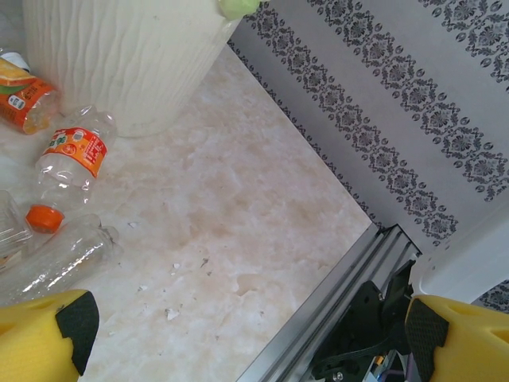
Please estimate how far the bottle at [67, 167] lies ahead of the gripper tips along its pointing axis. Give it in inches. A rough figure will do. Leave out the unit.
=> 9
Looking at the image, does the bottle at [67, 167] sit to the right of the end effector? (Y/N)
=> N
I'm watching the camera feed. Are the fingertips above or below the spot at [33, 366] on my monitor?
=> above
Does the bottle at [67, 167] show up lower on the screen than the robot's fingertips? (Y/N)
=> N
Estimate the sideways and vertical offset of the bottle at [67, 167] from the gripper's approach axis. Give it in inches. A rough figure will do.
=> 7 to the left, then 2 down
